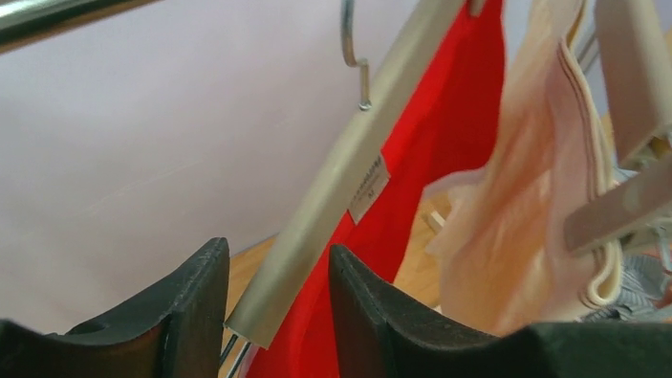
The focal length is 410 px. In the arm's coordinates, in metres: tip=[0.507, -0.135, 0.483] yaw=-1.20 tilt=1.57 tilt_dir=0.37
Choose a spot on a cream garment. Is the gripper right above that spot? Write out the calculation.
Cream garment: pixel (515, 283)
Where the gripper would land: (277, 248)
Error right in the picture ~ 0.131 m
Error up in the picture ~ 0.036 m, ignoring height (the point only appears below the landing spot because of the viewpoint)
Picture right, in the arm's axes = (cos(yaw), sin(yaw)) = (cos(-1.20), sin(-1.20)) = (0.362, -0.932)
Picture up, in the arm's axes = (-sin(yaw), cos(yaw)) = (0.932, 0.362)
Move = error right * picture right + error up * picture up = 0.131 * (0.362, -0.932) + 0.036 * (0.932, 0.362) = (0.081, -0.109) m
Target = tip + move = (0.507, -0.135) + (0.081, -0.109) = (0.588, -0.244) m
Length of the move = sqrt(0.081**2 + (-0.109)**2) = 0.136 m
Lined up (within 0.02 m)? 0.136 >= 0.02, so no
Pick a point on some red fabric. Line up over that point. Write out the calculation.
Red fabric: pixel (440, 144)
Where the gripper would land: (277, 248)
Error right in the picture ~ 0.094 m
Error up in the picture ~ 0.106 m
Picture right, in the arm's axes = (cos(yaw), sin(yaw)) = (cos(-1.20), sin(-1.20)) = (0.362, -0.932)
Picture up, in the arm's axes = (-sin(yaw), cos(yaw)) = (0.932, 0.362)
Move = error right * picture right + error up * picture up = 0.094 * (0.362, -0.932) + 0.106 * (0.932, 0.362) = (0.133, -0.049) m
Target = tip + move = (0.507, -0.135) + (0.133, -0.049) = (0.640, -0.184) m
Length of the move = sqrt(0.133**2 + (-0.049)**2) = 0.142 m
Already lined up (within 0.02 m)? 0.142 >= 0.02, so no
